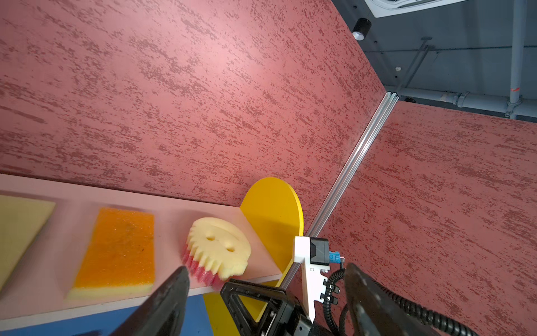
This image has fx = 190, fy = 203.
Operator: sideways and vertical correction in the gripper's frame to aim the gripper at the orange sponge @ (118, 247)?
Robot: 17.3cm left and 9.0cm down
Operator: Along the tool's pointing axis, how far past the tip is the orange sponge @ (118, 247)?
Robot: Approximately 9.5cm
